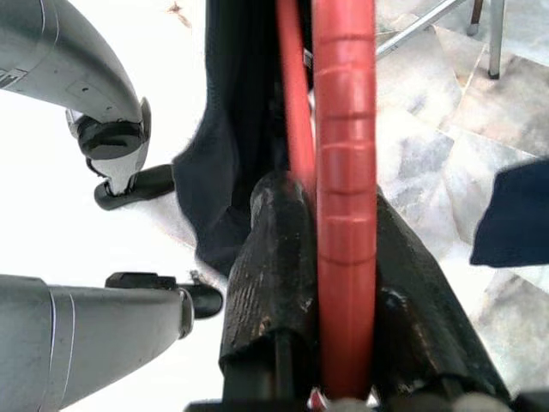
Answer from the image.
depth of the spot at pixel (325, 319): 6 centimeters
depth order the spot at pixel (415, 78) vs the spot at pixel (59, 214) - farther: the spot at pixel (415, 78)
farther object (the spot at pixel (473, 50) | the spot at pixel (500, 286)): the spot at pixel (473, 50)
